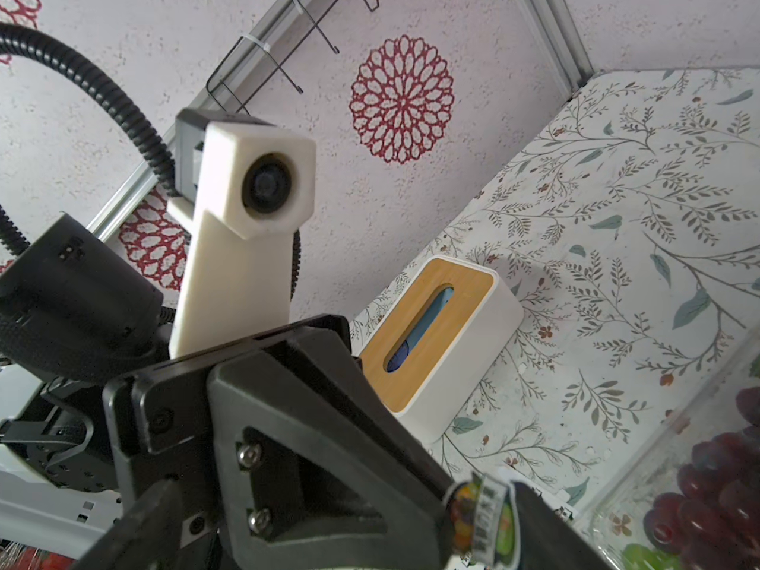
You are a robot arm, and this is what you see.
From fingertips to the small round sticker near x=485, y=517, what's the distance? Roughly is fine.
3 centimetres
